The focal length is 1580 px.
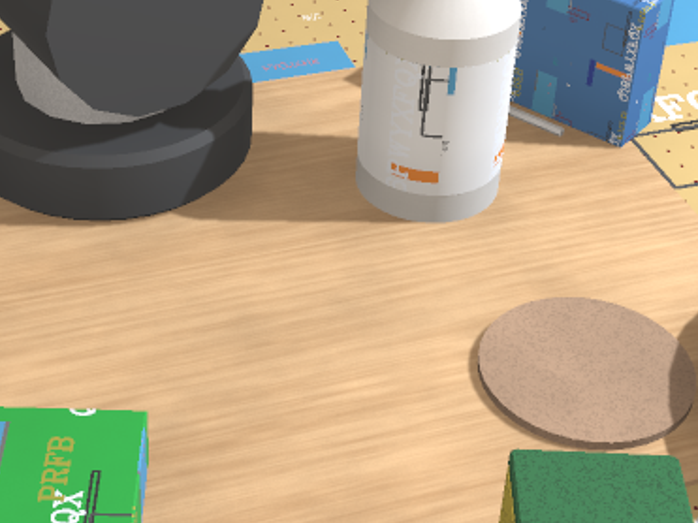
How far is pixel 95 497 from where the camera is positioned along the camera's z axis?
0.529 metres

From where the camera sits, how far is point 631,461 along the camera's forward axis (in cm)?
54.0

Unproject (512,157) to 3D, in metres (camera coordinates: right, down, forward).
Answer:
(0.078, -0.050, 0.751)

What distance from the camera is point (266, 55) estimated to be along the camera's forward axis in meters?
0.819

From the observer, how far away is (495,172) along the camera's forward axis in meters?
0.709

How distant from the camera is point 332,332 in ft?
2.109

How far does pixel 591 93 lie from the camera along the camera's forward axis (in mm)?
756

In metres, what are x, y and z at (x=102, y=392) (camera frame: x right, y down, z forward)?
(-0.095, 0.050, 0.607)

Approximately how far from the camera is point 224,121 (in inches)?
27.58

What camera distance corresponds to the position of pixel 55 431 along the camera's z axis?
0.552m

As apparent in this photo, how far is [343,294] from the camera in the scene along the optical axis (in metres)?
0.662
